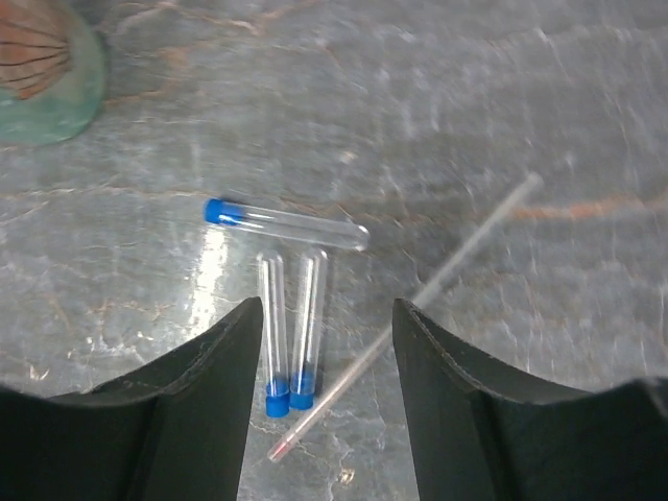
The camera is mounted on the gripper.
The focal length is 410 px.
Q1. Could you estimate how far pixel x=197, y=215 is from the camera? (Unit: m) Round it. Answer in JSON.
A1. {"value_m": 0.22}

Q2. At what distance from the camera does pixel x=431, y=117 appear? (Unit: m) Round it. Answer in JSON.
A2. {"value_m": 0.20}

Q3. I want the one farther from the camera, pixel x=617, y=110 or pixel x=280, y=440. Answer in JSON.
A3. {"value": "pixel x=280, y=440"}

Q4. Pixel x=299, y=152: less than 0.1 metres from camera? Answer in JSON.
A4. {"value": false}

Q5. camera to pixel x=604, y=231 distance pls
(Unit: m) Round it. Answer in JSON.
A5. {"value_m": 0.20}

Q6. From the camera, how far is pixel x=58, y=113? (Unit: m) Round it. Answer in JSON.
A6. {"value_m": 0.19}

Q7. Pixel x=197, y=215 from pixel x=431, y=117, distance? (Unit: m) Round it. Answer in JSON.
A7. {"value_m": 0.13}

